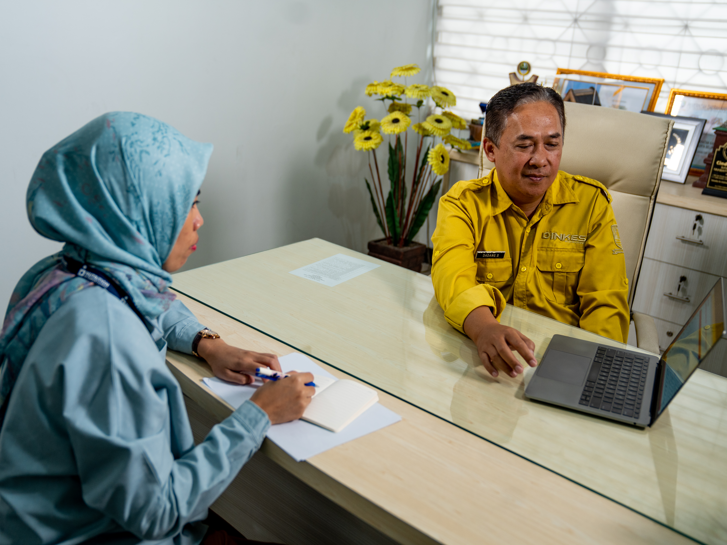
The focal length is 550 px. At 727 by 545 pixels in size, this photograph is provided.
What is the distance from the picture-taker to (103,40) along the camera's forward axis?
7.00ft

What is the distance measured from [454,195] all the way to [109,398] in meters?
1.15

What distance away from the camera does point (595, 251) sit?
161cm

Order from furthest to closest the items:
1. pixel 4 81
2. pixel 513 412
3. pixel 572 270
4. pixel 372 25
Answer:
1. pixel 372 25
2. pixel 4 81
3. pixel 572 270
4. pixel 513 412

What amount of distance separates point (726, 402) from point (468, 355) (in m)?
0.51

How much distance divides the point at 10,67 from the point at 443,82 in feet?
8.32

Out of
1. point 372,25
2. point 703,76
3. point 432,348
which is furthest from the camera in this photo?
point 372,25

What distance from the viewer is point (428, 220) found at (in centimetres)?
372

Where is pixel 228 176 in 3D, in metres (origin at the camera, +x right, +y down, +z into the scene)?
(-0.67, -0.47, 2.72)

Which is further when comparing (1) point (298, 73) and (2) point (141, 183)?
(1) point (298, 73)

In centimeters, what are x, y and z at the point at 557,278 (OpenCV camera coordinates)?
(58, 2, 165)

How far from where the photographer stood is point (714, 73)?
266cm

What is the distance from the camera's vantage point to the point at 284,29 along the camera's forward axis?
2.73 metres

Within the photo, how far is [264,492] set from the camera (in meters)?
1.39

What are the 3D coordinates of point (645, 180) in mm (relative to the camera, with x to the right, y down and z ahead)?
(855, -281, 1692)

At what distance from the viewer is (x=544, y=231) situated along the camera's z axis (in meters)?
1.64

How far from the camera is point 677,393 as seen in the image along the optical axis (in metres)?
0.95

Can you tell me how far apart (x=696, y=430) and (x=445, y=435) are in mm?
470

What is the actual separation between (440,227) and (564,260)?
0.38 metres

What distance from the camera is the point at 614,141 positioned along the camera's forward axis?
1.71m

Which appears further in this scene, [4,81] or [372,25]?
[372,25]

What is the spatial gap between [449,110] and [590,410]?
2758mm

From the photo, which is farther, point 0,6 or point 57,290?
point 0,6
